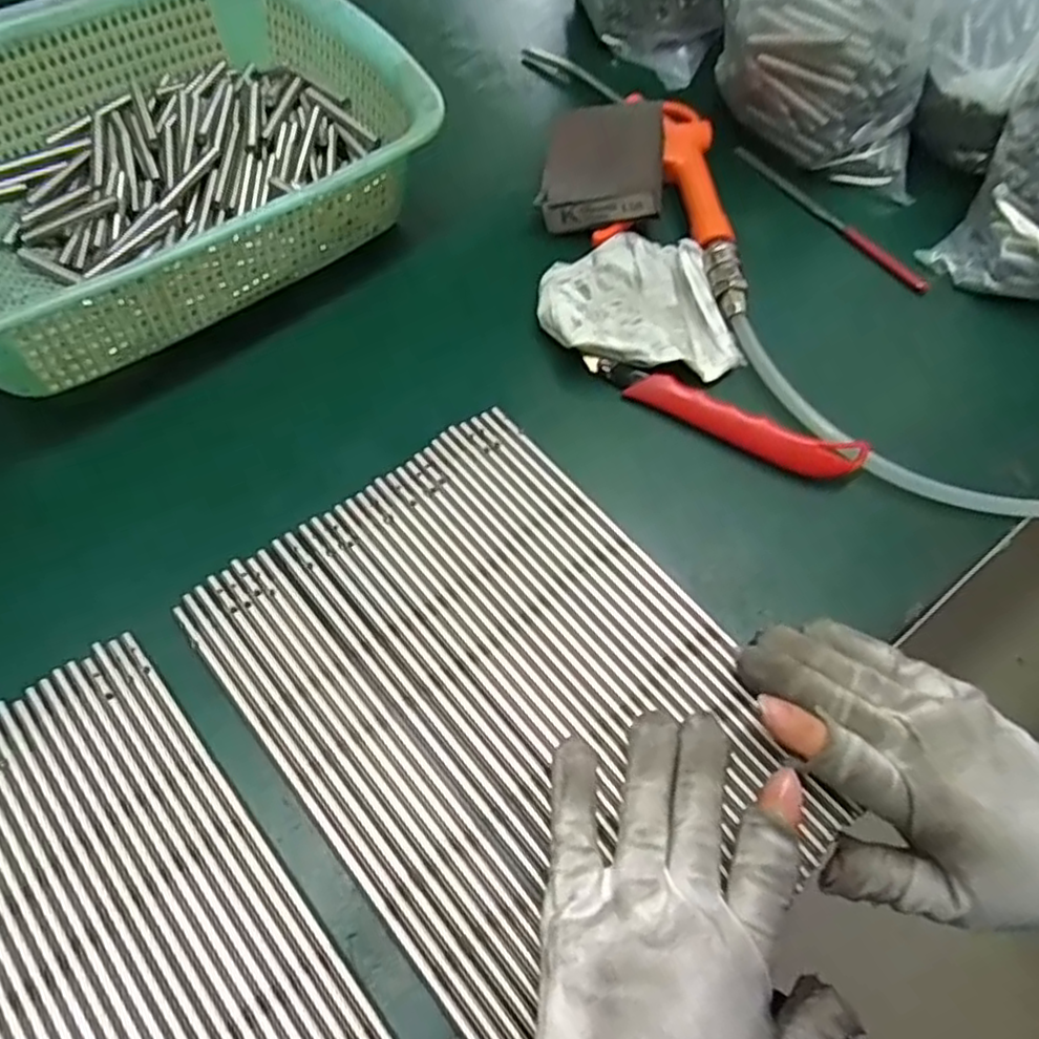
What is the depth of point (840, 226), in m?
0.46
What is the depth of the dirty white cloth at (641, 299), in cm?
41.4
